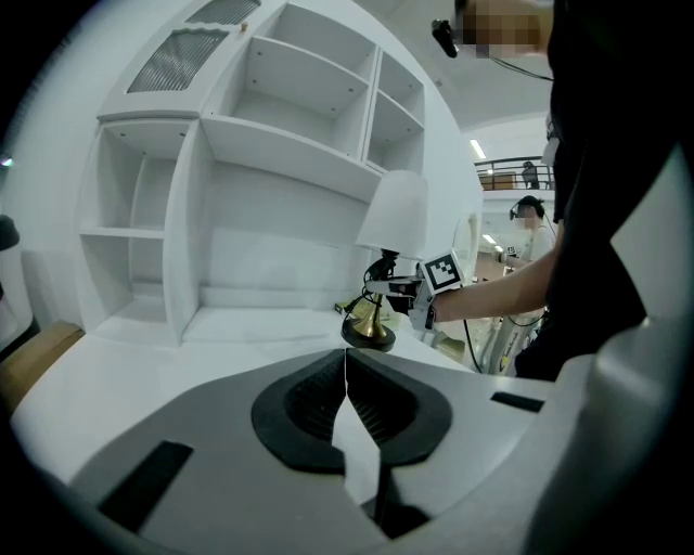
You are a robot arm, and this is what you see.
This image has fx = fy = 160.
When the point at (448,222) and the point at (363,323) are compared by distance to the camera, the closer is the point at (363,323).
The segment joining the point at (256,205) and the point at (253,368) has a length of 49.2 cm.
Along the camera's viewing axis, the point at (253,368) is 28.8 cm out.
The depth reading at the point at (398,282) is 30.6 cm.
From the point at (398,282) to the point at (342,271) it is 44.1 cm.
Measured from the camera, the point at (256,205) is 49.2 cm away.
